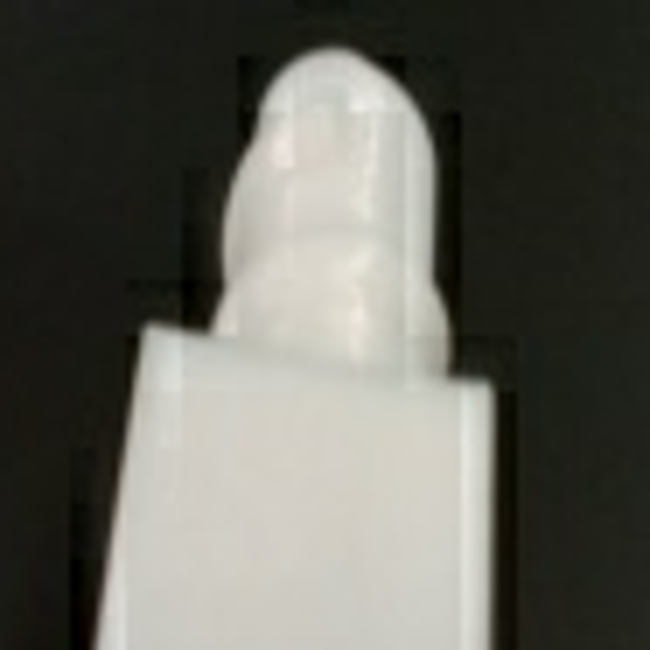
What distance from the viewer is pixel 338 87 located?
110 mm

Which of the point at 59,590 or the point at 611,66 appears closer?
the point at 59,590

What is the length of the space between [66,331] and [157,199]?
0.015 m

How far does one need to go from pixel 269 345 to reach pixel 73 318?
4.2 cm

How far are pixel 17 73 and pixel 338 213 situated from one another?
0.190 feet

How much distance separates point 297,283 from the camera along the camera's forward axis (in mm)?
100

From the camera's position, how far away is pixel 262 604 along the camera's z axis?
0.281 feet

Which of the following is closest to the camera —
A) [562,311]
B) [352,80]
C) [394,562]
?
[394,562]

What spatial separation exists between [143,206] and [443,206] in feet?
0.122

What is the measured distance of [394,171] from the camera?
0.354ft

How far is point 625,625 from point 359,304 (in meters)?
0.040

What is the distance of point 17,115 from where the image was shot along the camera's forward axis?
0.141 meters

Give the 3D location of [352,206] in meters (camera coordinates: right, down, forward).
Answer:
(0.003, -0.006, 0.105)

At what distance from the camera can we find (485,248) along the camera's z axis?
136 millimetres

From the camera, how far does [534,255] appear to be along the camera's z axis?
135 millimetres

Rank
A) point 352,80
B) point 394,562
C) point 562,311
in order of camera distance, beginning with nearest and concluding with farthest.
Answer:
point 394,562 → point 352,80 → point 562,311

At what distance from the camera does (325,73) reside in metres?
0.110

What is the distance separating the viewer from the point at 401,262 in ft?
0.342

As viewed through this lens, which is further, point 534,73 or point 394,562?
point 534,73

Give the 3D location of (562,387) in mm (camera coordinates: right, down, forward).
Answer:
(28, 4, 129)

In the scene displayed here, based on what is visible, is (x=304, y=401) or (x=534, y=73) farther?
(x=534, y=73)

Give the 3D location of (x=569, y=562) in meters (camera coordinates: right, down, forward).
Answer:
(0.027, 0.015, 0.121)
